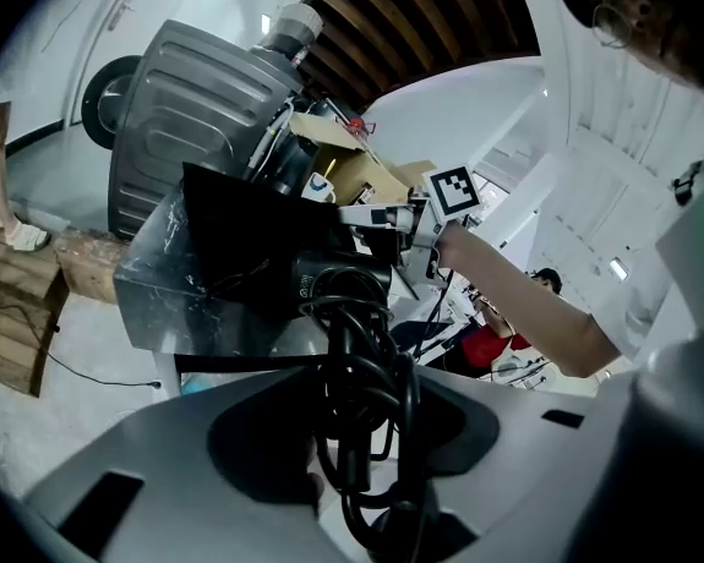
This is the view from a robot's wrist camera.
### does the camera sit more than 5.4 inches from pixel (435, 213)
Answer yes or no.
yes

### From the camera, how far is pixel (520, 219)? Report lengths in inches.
52.7

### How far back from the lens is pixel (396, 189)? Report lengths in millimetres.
685

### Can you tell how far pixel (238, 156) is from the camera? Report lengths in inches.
20.1

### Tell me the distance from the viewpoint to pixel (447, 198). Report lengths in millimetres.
190

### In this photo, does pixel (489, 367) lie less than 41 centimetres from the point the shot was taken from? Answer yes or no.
no

